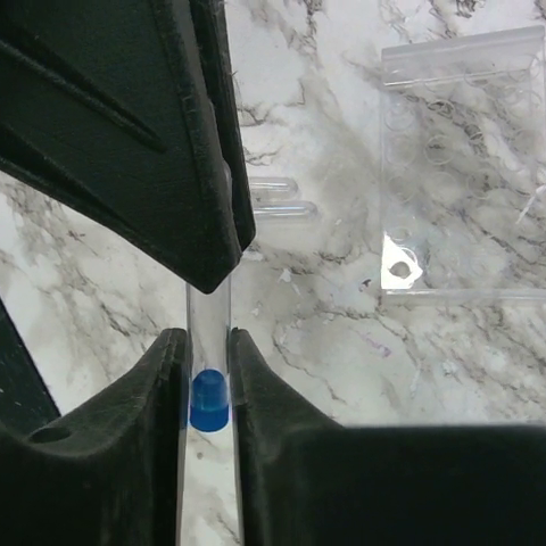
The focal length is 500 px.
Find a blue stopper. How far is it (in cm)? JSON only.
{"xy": [208, 387], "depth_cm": 14.9}
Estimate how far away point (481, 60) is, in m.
0.274
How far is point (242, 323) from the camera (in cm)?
29.7
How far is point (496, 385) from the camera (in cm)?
24.8
